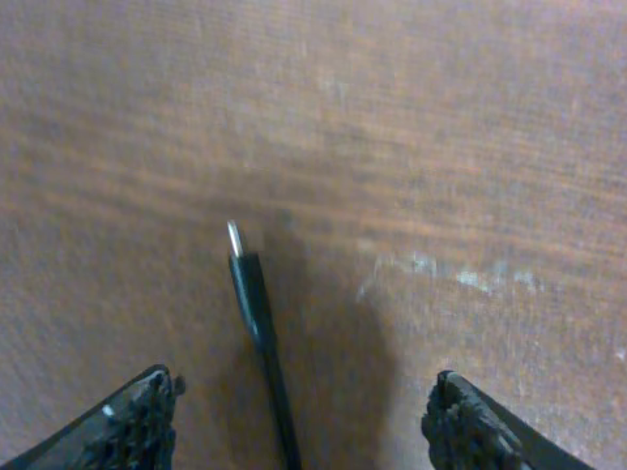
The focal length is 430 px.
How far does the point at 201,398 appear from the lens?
0.359 feet

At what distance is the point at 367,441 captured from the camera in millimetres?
110

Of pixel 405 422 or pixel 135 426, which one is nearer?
pixel 135 426

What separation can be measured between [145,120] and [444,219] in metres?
0.097

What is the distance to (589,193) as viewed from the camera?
137 millimetres

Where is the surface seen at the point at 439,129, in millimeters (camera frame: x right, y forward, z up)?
(41, 139, 34)

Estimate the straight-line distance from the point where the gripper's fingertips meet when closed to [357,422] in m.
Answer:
0.026

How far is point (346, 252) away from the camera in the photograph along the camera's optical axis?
0.407ft

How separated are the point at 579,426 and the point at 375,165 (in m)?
0.093

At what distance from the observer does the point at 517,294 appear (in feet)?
0.411

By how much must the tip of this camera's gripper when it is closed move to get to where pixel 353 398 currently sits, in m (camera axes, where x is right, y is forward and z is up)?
(0.012, 0.018, -0.009)

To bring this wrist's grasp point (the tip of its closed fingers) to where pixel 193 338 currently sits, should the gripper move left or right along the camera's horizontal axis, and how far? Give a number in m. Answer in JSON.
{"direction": "left", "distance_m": 0.031}

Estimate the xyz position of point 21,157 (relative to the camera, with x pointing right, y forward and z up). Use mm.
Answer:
(-87, 124, 23)

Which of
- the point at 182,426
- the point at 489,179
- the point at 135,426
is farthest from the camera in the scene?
the point at 489,179

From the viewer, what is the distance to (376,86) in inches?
5.56

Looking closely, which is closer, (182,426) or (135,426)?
(135,426)

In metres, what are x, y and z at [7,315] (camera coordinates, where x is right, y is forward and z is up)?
(-0.082, 0.111, -0.021)

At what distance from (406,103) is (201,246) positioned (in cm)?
8.1

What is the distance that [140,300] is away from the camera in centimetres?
11.5

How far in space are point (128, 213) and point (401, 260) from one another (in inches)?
3.17

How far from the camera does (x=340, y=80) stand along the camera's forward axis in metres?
0.141

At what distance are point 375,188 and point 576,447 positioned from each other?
0.295 ft

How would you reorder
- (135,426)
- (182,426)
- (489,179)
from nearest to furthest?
1. (135,426)
2. (182,426)
3. (489,179)

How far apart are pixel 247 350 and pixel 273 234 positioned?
0.033 meters

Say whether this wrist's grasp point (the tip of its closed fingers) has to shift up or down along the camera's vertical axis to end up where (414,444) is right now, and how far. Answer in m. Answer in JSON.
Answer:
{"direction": "down", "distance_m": 0.020}

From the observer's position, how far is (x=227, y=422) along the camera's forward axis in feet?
0.356

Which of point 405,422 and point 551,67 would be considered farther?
point 551,67
